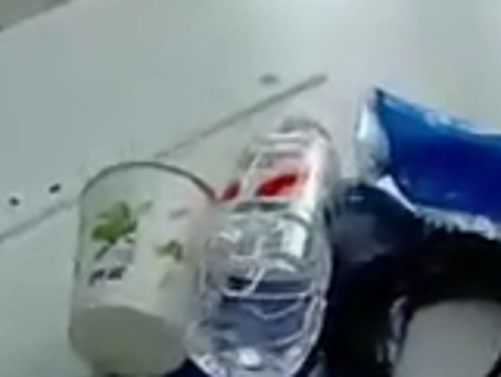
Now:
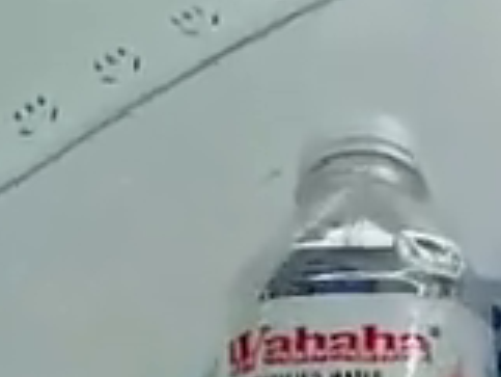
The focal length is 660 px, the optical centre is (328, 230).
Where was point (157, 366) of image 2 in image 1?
hidden
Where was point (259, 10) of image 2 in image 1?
[262, 94]
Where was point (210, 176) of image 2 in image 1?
[232, 164]
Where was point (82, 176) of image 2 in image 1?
hidden
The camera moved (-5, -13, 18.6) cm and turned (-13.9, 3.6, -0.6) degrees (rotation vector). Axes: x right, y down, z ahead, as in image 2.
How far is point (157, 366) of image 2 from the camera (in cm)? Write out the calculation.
Same point in image 1: hidden, so can't triangulate
Depth by eye ≈ 18.3 cm
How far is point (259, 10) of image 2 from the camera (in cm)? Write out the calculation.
Same point in image 1: (262, 94)
Lens distortion: too large to triangulate
Depth by eye ≈ 29.2 cm
